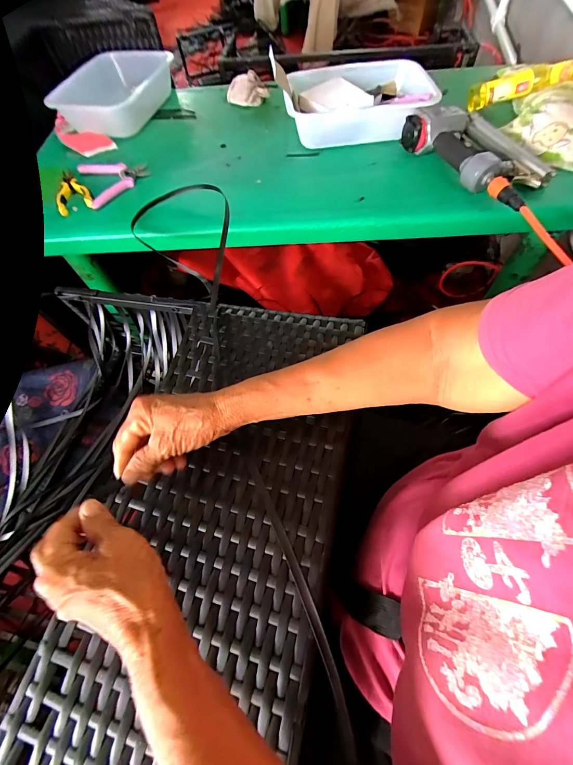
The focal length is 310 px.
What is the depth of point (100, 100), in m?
0.712
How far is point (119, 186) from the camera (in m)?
0.623
